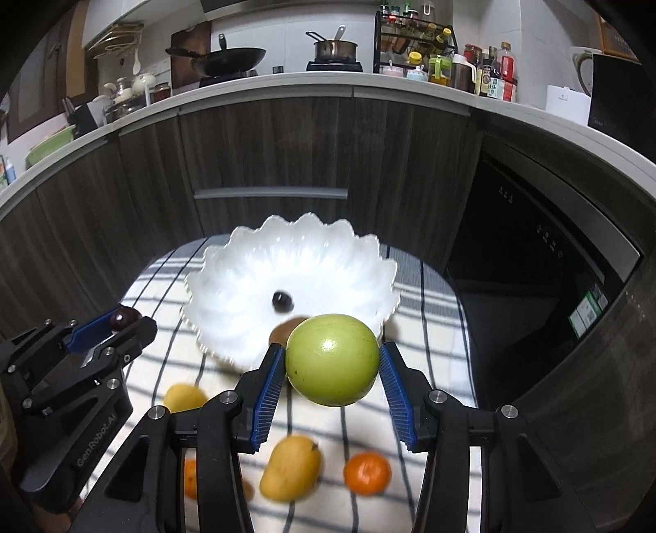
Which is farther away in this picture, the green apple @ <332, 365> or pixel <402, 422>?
The green apple @ <332, 365> is further.
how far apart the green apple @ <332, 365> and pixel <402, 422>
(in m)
Roughly 0.035 meters.
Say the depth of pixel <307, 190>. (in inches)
I'd estimate 31.7 inches.
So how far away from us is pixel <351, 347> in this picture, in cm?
Maybe 9.9 centimeters.
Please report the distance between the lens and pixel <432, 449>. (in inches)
Looks like 2.4 inches.
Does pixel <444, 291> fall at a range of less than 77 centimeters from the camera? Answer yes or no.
Yes.
